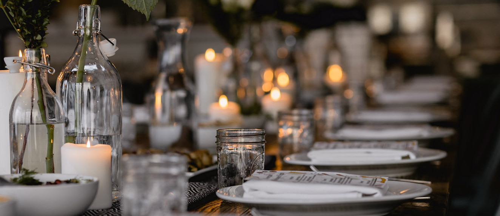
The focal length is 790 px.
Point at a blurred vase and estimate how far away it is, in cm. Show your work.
Location: (92, 92)
Edges: (81, 6), (110, 206)
Size in the image = √((110 - 81)² + (206 - 6)²) = 202 px
Physical size ≈ 29.6 cm
Depth = focal length × physical size / size in the image = 790 × 29.6 / 202 = 115.8 cm
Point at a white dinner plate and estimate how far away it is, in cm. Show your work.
Location: (370, 166)
Edges: (285, 161), (445, 155)
Size in the image = √((445 - 285)² + (161 - 155)²) = 160 px
Physical size ≈ 27.5 cm
Depth = focal length × physical size / size in the image = 790 × 27.5 / 160 = 135.8 cm
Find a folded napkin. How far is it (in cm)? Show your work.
Location: (312, 185)
Edges: (242, 185), (388, 186)
Size in the image = √((388 - 242)² + (186 - 185)²) = 146 px
Physical size ≈ 19.0 cm
Depth = focal length × physical size / size in the image = 790 × 19.0 / 146 = 102.8 cm
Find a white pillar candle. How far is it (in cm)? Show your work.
Location: (90, 168)
Edges: (74, 143), (112, 202)
Size in the image = √((112 - 74)² + (202 - 143)²) = 70 px
Physical size ≈ 9.7 cm
Depth = focal length × physical size / size in the image = 790 × 9.7 / 70 = 109.5 cm
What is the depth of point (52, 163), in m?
1.13
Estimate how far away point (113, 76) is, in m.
1.19
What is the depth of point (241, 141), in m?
1.20
